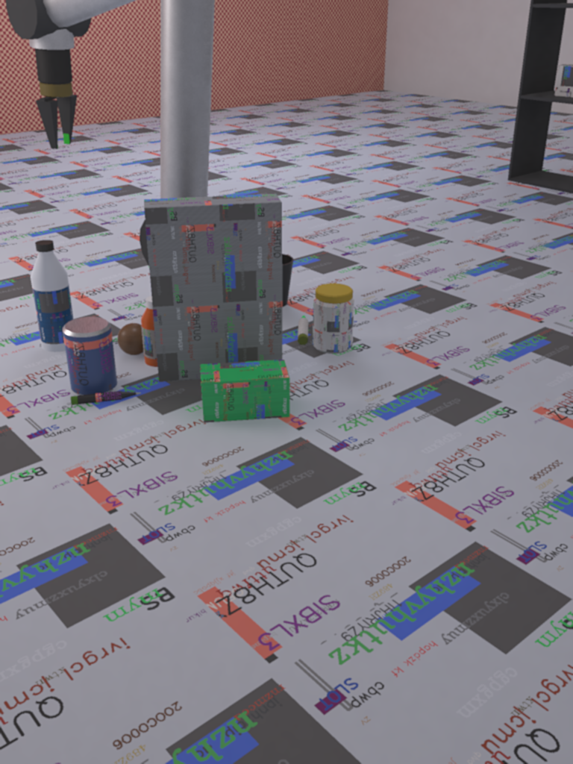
[request] how far away is the surface at (323,260) from the camera in this shot
[reply] It's 1.8 m away.
[request] how far away is the marker at (303,330) from the camera in this shot
[reply] It's 1.4 m away.
[request] how far away is the ball at (130,339) from the camera in this shot
[reply] It's 1.3 m away.
[request] how far away is the can at (90,355) from the camera in this shot
[reply] It's 1.2 m away.
[request] how far away is the box at (245,390) from the camera in this shot
[reply] It's 1.1 m away.
[request] how far away is the surface at (304,220) from the camera in this shot
[reply] It's 2.1 m away.
